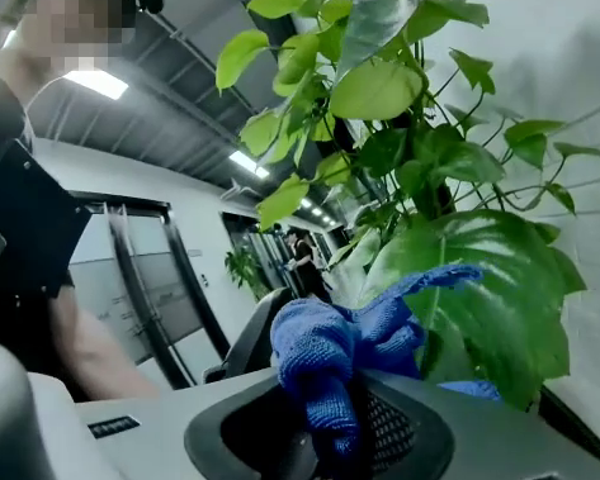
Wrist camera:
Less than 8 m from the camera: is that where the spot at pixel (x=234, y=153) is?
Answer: Yes.
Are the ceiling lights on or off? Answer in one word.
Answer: On
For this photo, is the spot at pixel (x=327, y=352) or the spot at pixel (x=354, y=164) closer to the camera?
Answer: The spot at pixel (x=327, y=352).
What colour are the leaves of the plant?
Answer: Green
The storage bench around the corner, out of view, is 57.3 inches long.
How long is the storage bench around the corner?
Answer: The storage bench around the corner is 57.3 inches long.
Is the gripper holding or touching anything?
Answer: Yes, a bunched-up blue cloth appears to be held at the gripper.
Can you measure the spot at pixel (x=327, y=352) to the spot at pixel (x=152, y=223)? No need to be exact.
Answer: Roughly 3.1 m.
